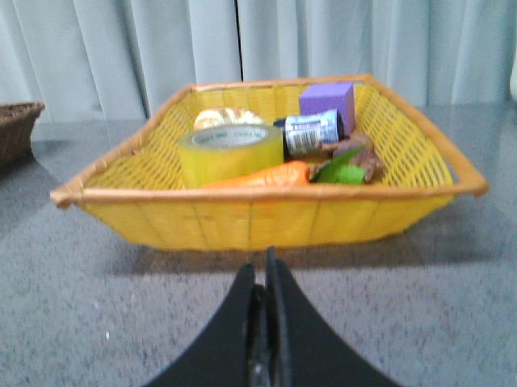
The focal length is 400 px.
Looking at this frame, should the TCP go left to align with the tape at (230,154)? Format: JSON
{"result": true}
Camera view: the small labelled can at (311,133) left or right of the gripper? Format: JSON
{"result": "right"}
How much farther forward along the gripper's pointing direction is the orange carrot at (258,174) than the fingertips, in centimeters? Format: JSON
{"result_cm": 22.9}
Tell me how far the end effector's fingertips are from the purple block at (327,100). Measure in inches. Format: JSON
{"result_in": 16.3}
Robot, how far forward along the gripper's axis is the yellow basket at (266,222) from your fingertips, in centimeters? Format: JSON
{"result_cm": 15.5}
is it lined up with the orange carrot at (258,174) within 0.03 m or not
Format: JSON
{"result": false}
